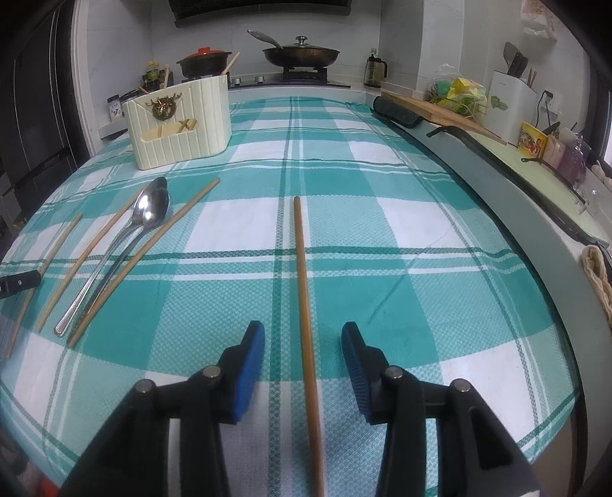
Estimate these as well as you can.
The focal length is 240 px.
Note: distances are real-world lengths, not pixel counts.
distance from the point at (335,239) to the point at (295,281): 52 mm.
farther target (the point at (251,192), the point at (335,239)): The point at (251,192).
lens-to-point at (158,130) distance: 251 mm.
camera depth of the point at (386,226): 196 mm.
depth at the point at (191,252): 172 mm.
